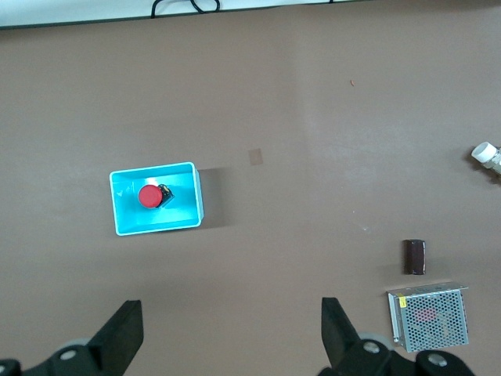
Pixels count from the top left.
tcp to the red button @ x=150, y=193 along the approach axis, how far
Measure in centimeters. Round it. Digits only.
33

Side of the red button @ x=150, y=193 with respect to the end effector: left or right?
left

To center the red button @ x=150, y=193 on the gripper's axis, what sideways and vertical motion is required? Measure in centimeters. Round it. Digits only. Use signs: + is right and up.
(-16, 3)

